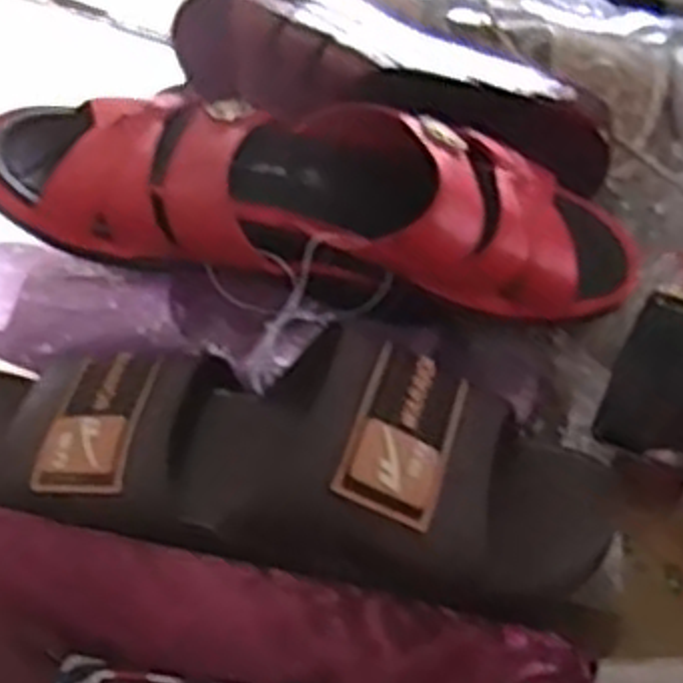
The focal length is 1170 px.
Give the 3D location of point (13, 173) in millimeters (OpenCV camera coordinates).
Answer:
(-151, -77, 533)

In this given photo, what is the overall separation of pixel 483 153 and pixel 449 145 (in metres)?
0.020

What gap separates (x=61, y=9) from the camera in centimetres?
252.2

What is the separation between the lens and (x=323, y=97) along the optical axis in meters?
0.559

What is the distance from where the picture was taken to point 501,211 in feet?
1.694

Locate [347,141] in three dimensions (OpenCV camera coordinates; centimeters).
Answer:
(0.2, -9.3, 56.0)

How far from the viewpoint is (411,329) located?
1.896 ft

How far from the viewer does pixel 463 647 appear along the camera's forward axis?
41.5 cm

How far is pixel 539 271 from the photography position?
1.714 ft

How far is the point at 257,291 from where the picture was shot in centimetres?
54.4

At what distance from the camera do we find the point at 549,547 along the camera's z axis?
472mm

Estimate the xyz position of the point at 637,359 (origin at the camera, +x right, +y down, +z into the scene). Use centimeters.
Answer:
(13.1, 0.9, 53.7)

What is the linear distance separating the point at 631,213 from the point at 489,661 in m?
0.298

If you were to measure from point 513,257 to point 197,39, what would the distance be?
20.3 cm

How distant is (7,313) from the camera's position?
55.6 centimetres

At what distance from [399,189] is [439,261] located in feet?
0.210
